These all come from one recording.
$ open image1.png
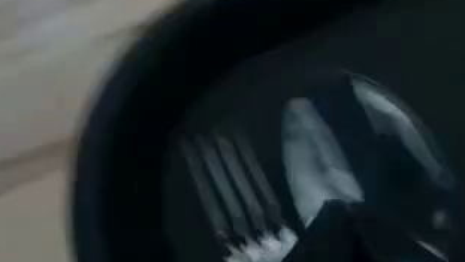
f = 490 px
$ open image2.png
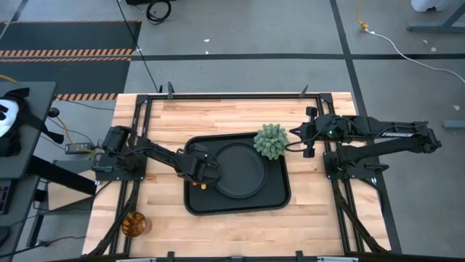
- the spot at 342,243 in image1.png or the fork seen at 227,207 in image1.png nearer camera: the spot at 342,243 in image1.png
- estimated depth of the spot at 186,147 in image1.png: 0.172 metres
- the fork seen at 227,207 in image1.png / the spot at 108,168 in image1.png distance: 0.039 metres
